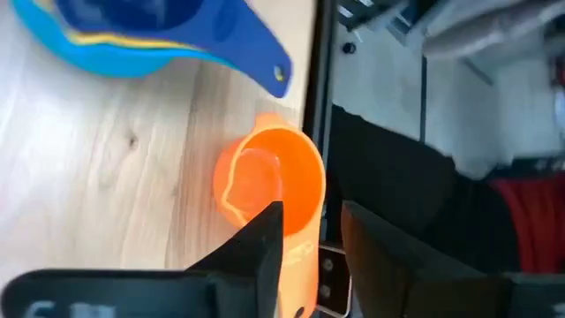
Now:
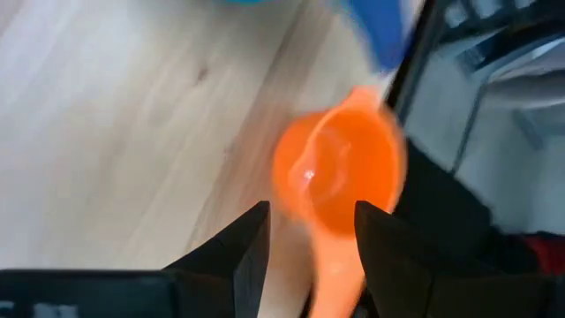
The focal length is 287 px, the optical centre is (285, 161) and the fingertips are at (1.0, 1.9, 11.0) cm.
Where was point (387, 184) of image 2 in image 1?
[317, 178]
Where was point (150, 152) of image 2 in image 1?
[107, 216]
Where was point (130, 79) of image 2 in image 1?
[71, 164]
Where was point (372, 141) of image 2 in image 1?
[294, 148]
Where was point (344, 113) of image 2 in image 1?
[261, 134]
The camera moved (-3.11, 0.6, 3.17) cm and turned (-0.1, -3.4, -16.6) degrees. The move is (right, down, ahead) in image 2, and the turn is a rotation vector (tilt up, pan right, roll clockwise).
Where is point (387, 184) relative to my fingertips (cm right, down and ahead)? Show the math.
Match in image 1: (317, 178)
Lens distortion: small
Corrected for the turn = (317, 178) rotated by (0.1, 3.4, 16.6) degrees = (328, 189)
Parallax in x = 328 - 387 = -59 px
Pixels from centre = 328 - 285 = 43 px
Depth = (focal length · move right - pixels from centre · move ahead) / parallax = (287 · (-3.11) - 43 · 3.17) / (-59) = (-892.57 - 136.31) / (-59) = -1028.88 / (-59) = 17.4 cm
Right of the camera = (x - centre x) · depth / focal length = (387 - 285) · 17.4 / 287 = 6.2 cm
Down from the camera = (y - centre y) · depth / focal length = (184 - 161) · 17.4 / 287 = 1.4 cm
Offset = (right, down, depth) - fingertips = (6.2, 1.4, 17.4) - (1.0, 1.9, 11.0) = (5.2, -0.5, 6.4) cm
Between the fingers? no
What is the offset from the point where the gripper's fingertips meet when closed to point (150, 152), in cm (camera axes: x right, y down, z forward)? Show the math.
Match in image 1: (107, 216)
Lens distortion: small
Corrected for the turn = (107, 216) rotated by (0.1, 3.4, 16.6) degrees = (122, 165)
Parallax in x = 122 - 150 = -28 px
Pixels from centre = 122 - 285 = -163 px
Depth = (focal length · move right - pixels from centre · move ahead) / parallax = (287 · (-3.11) - (-163) · 3.17) / (-28) = (-892.57 - (-516.71)) / (-28) = -375.86 / (-28) = 13.4 cm
Right of the camera = (x - centre x) · depth / focal length = (150 - 285) · 13.4 / 287 = -6.3 cm
Down from the camera = (y - centre y) · depth / focal length = (152 - 161) · 13.4 / 287 = -0.4 cm
Offset = (right, down, depth) - fingertips = (-6.3, -0.4, 13.4) - (1.0, 1.9, 11.0) = (-7.3, -2.3, 2.4) cm
Between the fingers? no
